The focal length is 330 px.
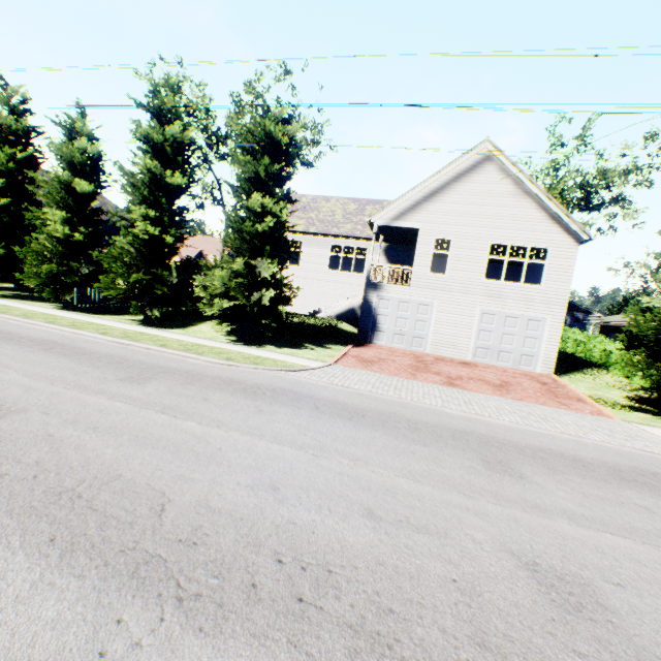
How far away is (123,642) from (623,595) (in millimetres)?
4523

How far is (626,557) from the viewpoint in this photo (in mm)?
3941

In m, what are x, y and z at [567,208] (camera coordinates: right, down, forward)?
(24.00, -12.39, 33.47)

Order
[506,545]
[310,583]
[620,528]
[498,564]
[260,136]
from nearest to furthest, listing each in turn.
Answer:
[310,583], [498,564], [506,545], [620,528], [260,136]

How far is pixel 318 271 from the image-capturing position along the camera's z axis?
24.8 metres

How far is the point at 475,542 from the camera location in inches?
149

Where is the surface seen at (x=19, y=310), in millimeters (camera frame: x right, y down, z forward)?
(-13956, -903, 14812)

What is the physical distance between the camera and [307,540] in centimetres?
344

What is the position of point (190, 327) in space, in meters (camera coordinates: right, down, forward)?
(-6.96, -0.13, 16.44)

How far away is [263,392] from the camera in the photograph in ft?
27.0

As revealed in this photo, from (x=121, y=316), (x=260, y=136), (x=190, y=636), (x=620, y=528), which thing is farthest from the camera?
(x=121, y=316)

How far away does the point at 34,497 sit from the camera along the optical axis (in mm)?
3486

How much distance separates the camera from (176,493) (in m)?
3.89

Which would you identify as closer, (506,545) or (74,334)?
(506,545)

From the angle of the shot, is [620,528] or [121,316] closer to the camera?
[620,528]

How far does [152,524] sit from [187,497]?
1.69 ft

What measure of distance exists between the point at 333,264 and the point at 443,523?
32.1 metres

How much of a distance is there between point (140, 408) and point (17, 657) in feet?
14.5

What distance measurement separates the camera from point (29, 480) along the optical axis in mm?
3732

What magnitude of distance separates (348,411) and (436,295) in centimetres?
1216

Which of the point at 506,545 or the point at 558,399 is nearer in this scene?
the point at 506,545

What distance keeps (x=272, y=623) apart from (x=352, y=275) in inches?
891

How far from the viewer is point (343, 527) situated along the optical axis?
3.73 metres
